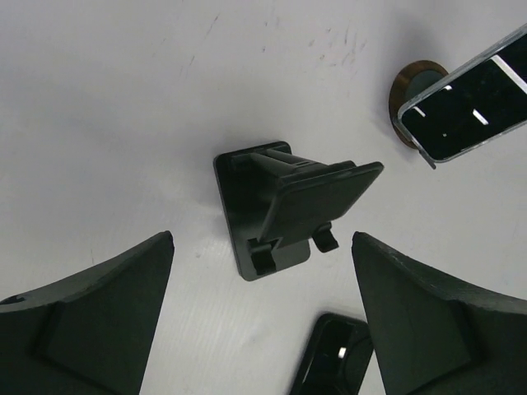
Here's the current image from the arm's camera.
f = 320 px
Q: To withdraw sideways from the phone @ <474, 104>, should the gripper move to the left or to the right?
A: Left.
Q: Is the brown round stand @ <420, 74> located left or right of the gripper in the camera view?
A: Right.
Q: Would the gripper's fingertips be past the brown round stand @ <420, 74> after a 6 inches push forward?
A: No.
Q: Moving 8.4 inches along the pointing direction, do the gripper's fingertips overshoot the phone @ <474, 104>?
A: Yes.
